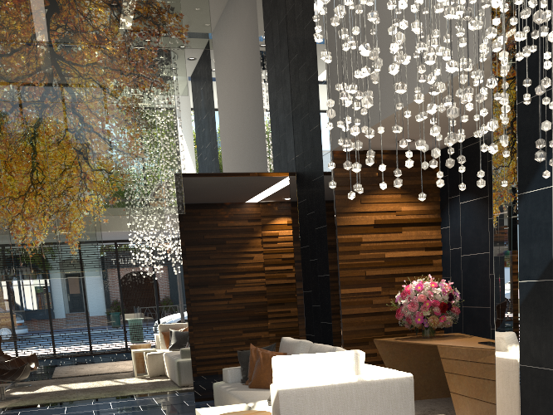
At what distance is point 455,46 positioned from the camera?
5.66m

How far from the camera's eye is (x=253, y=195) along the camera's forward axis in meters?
11.6

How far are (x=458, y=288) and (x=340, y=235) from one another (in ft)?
4.81

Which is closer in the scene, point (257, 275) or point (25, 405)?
point (25, 405)

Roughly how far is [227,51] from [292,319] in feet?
15.4

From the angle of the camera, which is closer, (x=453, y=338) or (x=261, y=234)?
(x=453, y=338)

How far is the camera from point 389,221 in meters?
8.32

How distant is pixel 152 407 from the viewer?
8631 millimetres

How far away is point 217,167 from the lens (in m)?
9.31

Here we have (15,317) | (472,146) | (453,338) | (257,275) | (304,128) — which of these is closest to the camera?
(453,338)

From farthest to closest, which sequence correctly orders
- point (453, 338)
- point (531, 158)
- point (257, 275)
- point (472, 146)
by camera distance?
1. point (257, 275)
2. point (472, 146)
3. point (453, 338)
4. point (531, 158)

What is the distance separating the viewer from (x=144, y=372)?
344 inches

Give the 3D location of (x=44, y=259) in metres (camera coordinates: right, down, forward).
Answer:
(-2.42, 0.55, 7.76)

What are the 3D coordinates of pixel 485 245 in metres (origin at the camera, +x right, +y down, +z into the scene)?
(2.17, 0.37, 7.55)

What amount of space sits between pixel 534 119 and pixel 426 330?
127 inches

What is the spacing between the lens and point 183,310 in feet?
29.4

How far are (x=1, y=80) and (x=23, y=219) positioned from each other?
1346mm

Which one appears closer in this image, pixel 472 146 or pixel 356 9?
pixel 356 9

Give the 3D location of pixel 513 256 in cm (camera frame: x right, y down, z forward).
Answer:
(158, 31, 482)

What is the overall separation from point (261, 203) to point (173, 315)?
12.8ft

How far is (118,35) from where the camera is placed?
27.1 ft

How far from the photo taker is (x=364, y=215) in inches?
326

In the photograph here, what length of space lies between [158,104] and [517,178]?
454cm
